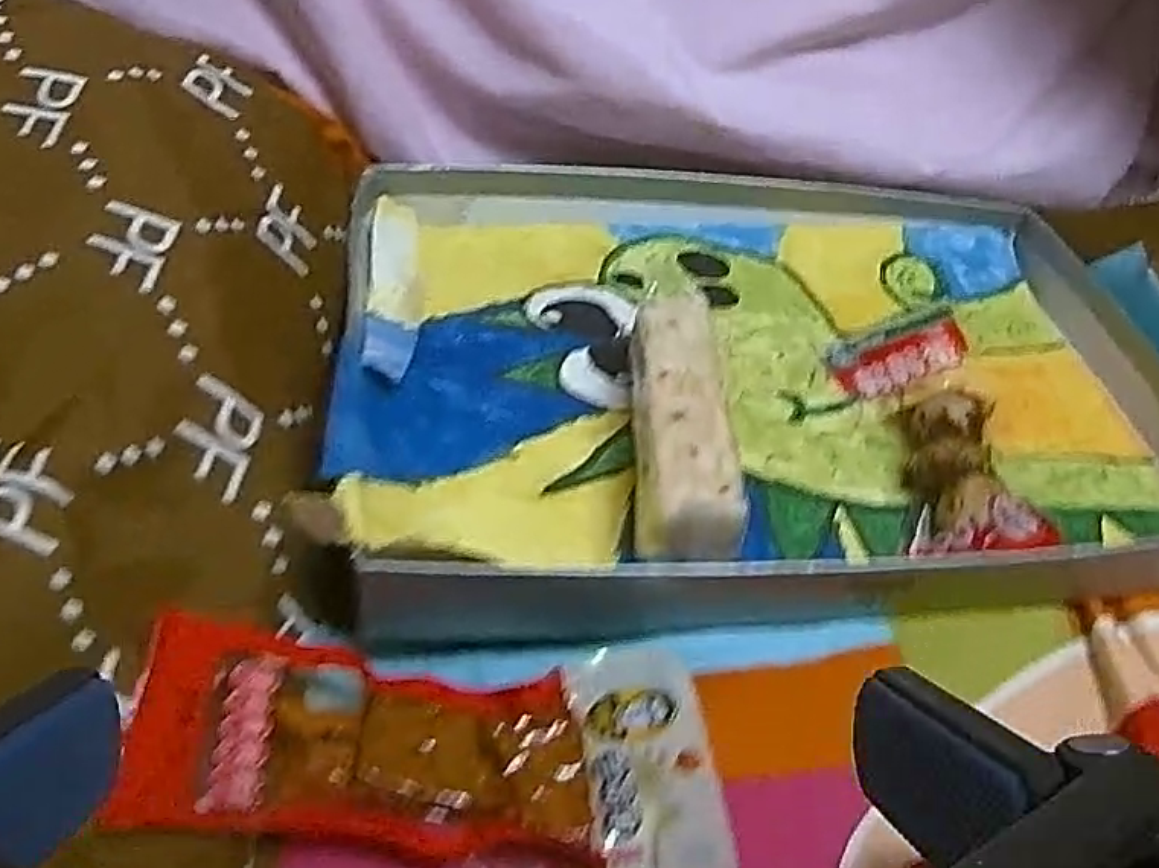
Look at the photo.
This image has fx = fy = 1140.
Operator: Should the camera swing left or right to carry the crinkly red packet at column 320, row 749 away from the centre of the view?
Robot: Right.
Operator: The brown snack is not as close as the pale bar to which side edge of the photo, right or left?
Robot: Left.
Operator: If each half of the frame held a separate inventory, which half's inventory, left or right, would be missing the brown snack?
Robot: Left.
Operator: Reading the photo row by row from the bottom, which of the pale bar or the glossy white sachet at column 651, row 778 would you reach first?
Robot: The glossy white sachet.
Operator: If the picture were gradually cropped from its right side, which of the pale bar or the crinkly red packet at column 320, row 749 would survive longer?
Robot: The crinkly red packet.
Operator: If y coordinates were measured upward from the bottom edge of the photo, which of the crinkly red packet at column 320, row 749 or the pale bar would have the smaller y?
Robot: The crinkly red packet.
